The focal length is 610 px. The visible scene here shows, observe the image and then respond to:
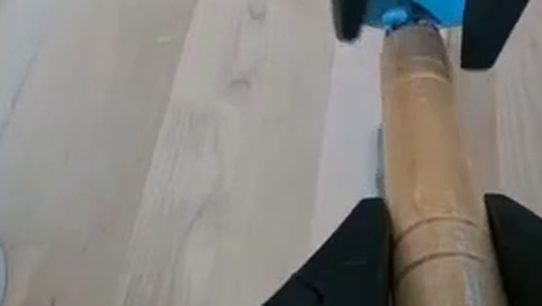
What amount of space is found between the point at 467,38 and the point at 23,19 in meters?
0.368

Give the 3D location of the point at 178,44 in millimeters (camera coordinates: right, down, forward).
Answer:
(-55, -67, 387)

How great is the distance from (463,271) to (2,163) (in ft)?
1.123

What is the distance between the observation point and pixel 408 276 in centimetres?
8.3

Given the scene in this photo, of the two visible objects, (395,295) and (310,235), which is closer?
(395,295)

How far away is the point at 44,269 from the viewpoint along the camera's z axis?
339 mm

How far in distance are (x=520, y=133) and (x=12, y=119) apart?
0.961 feet

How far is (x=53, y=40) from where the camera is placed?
40.9cm

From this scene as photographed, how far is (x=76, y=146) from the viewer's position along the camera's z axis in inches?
14.53

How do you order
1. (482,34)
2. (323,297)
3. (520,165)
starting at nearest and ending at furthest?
1. (323,297)
2. (482,34)
3. (520,165)

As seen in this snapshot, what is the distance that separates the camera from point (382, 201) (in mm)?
102

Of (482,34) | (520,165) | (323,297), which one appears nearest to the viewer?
(323,297)

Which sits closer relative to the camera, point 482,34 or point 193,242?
point 482,34

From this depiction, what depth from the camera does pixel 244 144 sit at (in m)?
0.346

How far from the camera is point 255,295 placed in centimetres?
30.7

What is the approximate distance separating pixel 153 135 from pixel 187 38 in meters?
0.067

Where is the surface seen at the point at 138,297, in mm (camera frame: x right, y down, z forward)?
(-63, 71, 320)

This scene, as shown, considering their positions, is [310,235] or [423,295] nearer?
[423,295]

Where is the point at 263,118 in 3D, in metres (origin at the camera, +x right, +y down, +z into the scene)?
(-0.003, -0.020, 0.351)

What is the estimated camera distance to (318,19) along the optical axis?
0.374 metres

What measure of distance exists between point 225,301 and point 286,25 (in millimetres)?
167

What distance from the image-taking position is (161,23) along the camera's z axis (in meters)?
0.398

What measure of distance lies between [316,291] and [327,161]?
0.259 metres
